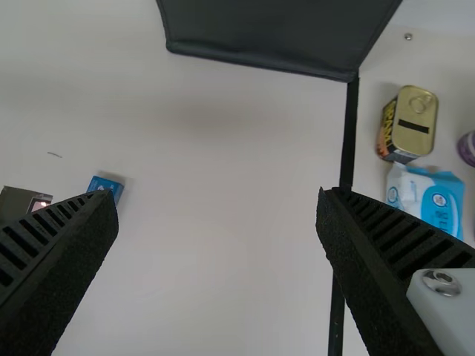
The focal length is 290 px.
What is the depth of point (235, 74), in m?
0.46
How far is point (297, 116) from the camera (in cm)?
43.9
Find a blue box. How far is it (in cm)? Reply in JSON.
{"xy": [99, 183], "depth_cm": 38.0}
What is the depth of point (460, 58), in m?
0.48
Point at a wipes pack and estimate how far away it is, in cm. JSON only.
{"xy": [431, 196], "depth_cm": 35.6}
